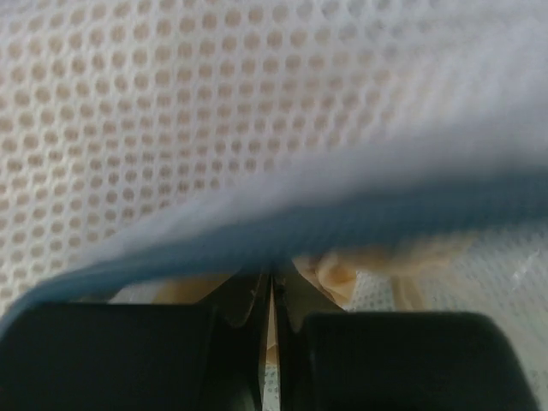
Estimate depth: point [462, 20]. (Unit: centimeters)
Point [462, 20] has a depth from the camera of 14.8 cm.

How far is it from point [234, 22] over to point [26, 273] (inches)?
The distance of point [234, 22] from point [26, 273] is about 5.6 in.

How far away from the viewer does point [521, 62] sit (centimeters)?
From where the picture was taken, point [521, 62] is about 15.9 cm away.

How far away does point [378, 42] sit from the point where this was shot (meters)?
Point [378, 42] has a depth from the camera of 0.142 m.

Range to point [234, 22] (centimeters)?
Looking through the camera, point [234, 22] is about 12.8 cm away.

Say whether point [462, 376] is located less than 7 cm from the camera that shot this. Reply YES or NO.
YES

